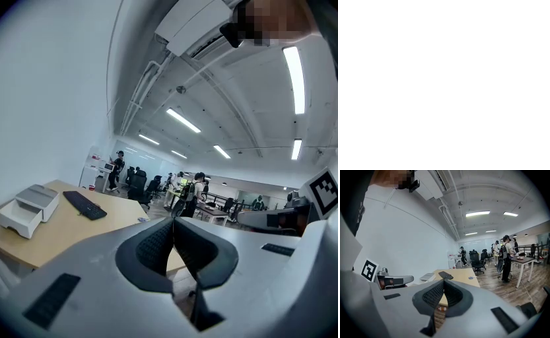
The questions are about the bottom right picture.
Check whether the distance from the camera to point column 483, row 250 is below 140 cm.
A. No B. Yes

A. No

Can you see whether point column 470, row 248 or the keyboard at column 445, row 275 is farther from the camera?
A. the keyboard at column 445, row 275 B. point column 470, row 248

B. point column 470, row 248

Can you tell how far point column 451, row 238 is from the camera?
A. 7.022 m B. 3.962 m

B. 3.962 m

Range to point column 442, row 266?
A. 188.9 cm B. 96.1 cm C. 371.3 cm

A. 188.9 cm

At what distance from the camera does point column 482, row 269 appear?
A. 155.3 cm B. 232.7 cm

B. 232.7 cm

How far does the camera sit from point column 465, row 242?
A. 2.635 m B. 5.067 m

B. 5.067 m

